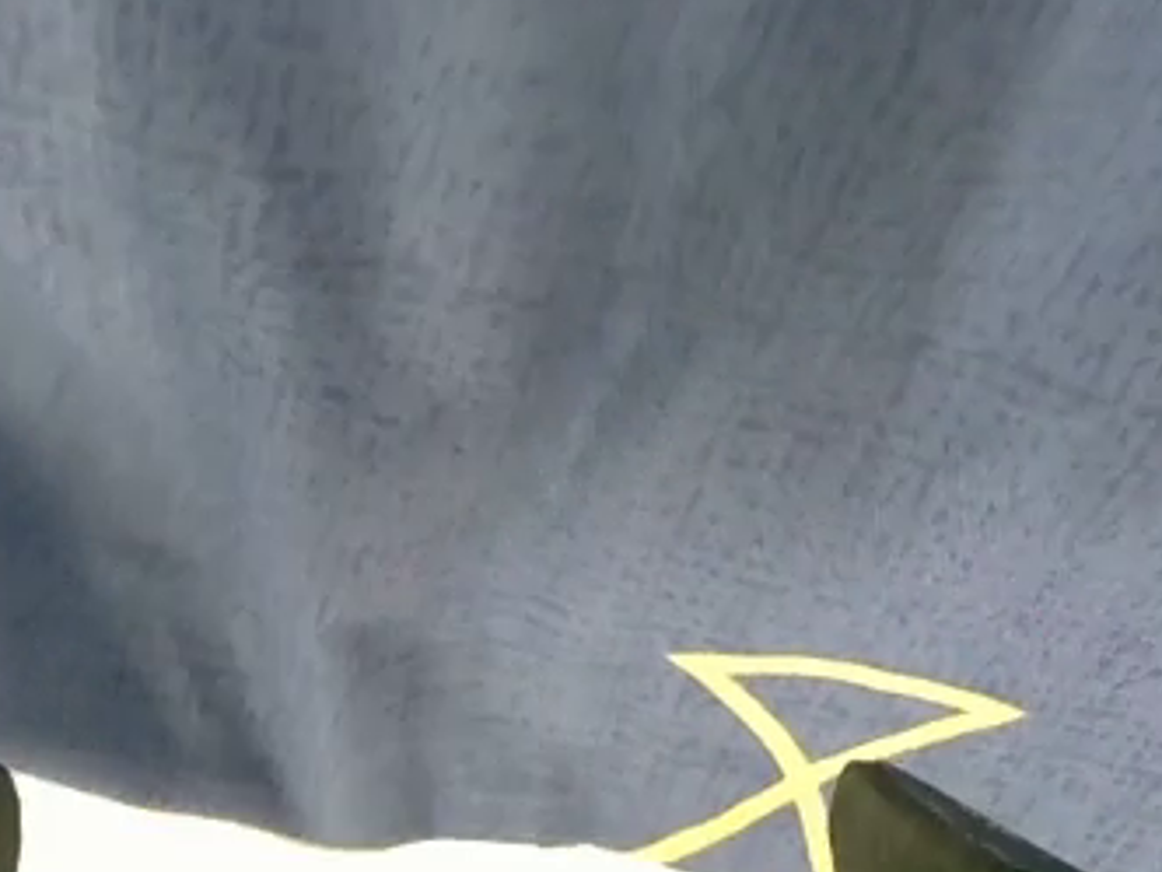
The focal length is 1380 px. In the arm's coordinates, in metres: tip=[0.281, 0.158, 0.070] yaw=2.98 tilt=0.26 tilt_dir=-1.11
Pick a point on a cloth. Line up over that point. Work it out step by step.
Cloth: pixel (491, 197)
Going straight down, the gripper lands at: (484, 504)
Error right in the image ≈ 0.000 m
Error up in the image ≈ 0.046 m
Image right, in the arm's axes = (cos(yaw), sin(yaw)) = (cos(2.98), sin(2.98)) = (-0.987, 0.161)
Image up, in the arm's axes = (-sin(yaw), cos(yaw)) = (-0.161, -0.987)
Move = error right × image right + error up × image up = 0.000 × (-0.987, 0.161) + 0.046 × (-0.161, -0.987) = (-0.007, -0.045) m
New position = tip + move = (0.281, 0.158) + (-0.007, -0.045) = (0.274, 0.113) m
Distance to move = √((-0.007)² + (-0.045)²) = 0.046 m
Lined up already (within 0.02 m)? 0.046 ≥ 0.02, so no
